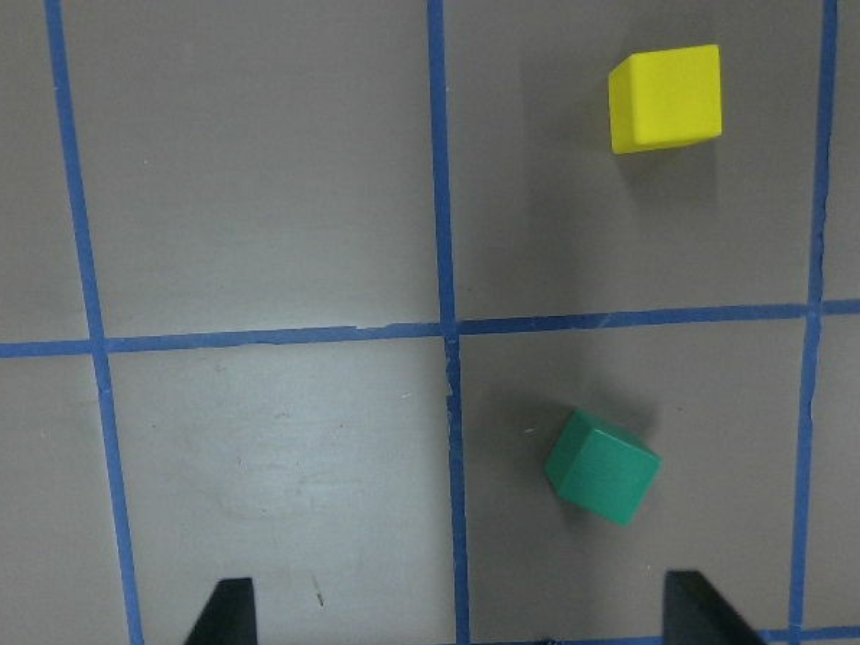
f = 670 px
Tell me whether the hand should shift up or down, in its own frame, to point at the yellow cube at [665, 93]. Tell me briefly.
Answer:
You'd move up.
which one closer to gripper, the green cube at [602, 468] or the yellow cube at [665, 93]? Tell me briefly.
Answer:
That would be the green cube.
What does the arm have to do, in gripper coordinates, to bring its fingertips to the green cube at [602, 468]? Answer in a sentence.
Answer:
Shift 4.3 inches to the right, 1.8 inches down and 9.9 inches forward.
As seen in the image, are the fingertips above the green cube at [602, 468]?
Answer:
No.
